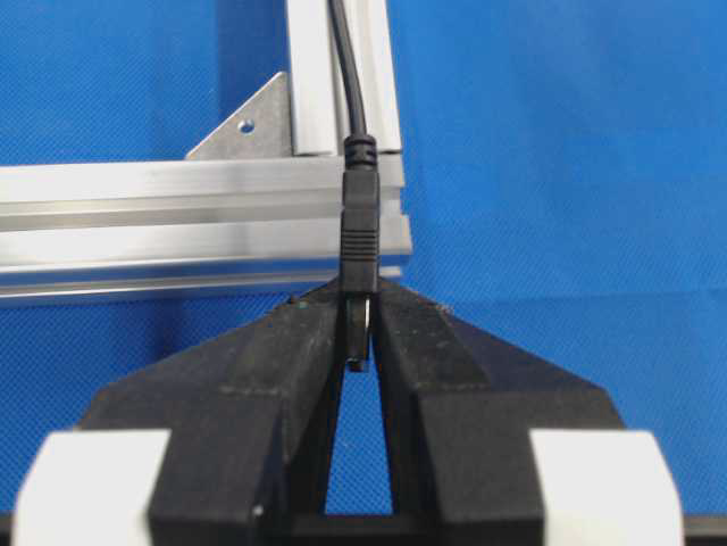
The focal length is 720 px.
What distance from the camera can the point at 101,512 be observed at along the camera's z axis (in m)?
0.06

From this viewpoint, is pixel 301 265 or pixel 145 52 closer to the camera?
pixel 301 265

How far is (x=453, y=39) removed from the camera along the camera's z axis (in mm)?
246

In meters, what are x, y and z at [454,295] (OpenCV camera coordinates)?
(0.031, 0.008, 0.213)

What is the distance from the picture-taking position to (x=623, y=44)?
9.91 inches

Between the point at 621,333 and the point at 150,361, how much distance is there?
13.5 cm

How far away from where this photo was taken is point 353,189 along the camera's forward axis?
14.6 centimetres

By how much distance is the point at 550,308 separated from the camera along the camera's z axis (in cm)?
21.4

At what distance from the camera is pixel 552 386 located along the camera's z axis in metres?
0.08

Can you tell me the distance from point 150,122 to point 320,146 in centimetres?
6.1

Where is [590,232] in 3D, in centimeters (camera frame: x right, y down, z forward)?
(7.4, -1.1, 22.4)

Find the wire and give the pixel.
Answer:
(360, 232)

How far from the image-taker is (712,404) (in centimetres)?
20.7

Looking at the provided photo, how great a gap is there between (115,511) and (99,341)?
5.68 inches

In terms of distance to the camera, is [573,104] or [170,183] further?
[573,104]

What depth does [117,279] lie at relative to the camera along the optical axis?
0.19 metres

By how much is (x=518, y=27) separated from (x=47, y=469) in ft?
0.75

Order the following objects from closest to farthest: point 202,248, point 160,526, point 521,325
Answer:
1. point 160,526
2. point 202,248
3. point 521,325
